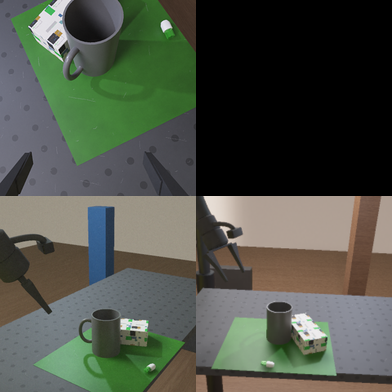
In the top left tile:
To point straight at the box at 52,29, the robot's hand shifts in its camera picture up.
Straight-line range from the fingertips to the plug at 167,29: 30 centimetres.
Distance from the fingertips to the mug at 91,29: 25 centimetres.
